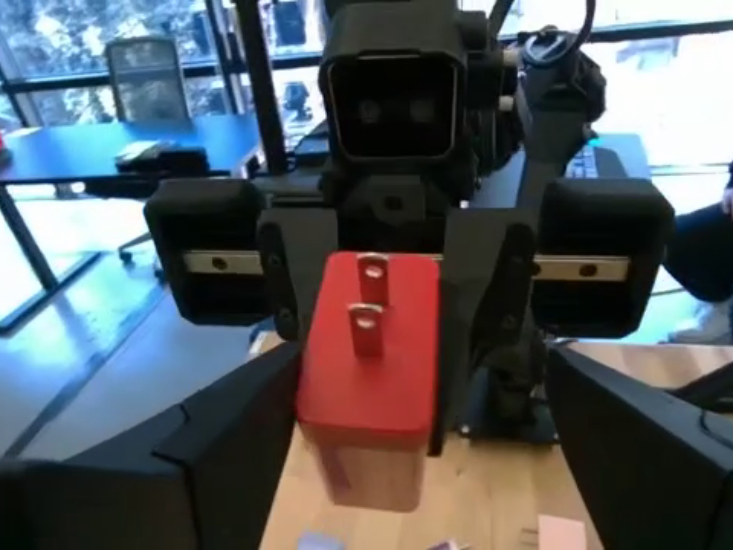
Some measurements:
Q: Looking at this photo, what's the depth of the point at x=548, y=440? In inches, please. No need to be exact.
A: It's 22 inches away.
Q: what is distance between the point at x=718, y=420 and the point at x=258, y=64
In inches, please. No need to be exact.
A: 39 inches
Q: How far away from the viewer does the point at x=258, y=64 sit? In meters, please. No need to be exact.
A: Somewhere near 0.94 meters.
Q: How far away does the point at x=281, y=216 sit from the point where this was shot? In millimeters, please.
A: About 170 millimeters.
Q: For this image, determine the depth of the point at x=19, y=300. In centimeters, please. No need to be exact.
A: The point at x=19, y=300 sits about 267 centimeters away.
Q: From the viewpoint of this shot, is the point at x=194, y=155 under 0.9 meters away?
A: No
